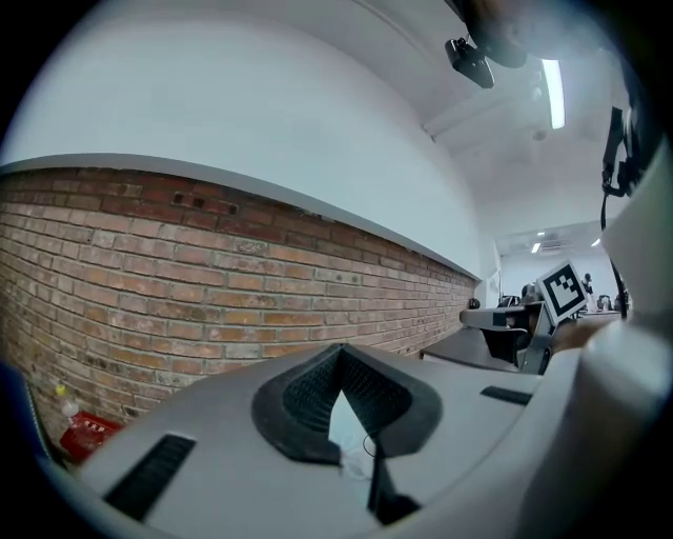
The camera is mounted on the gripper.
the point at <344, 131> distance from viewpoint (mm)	565
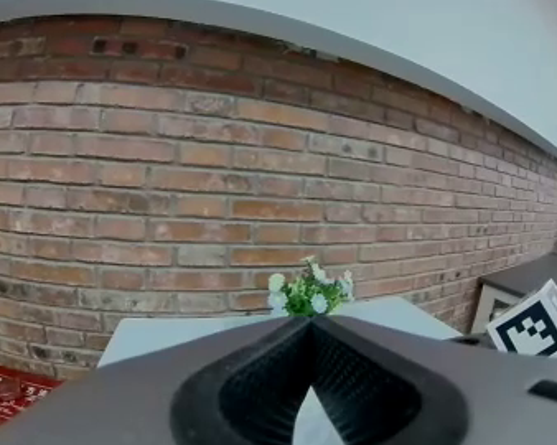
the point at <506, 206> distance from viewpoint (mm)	887
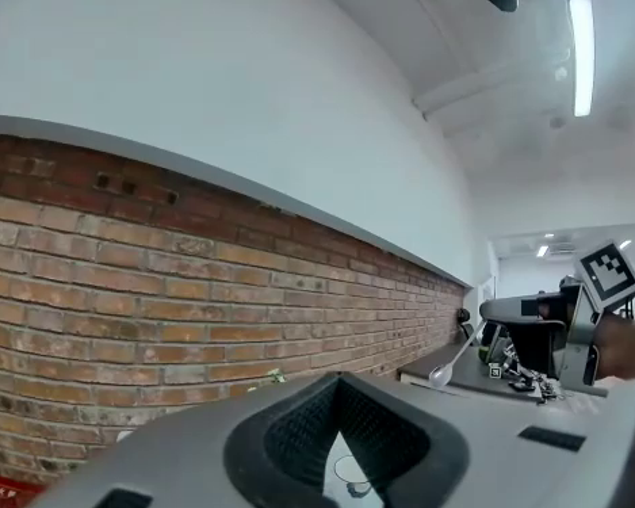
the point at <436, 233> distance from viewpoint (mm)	1284
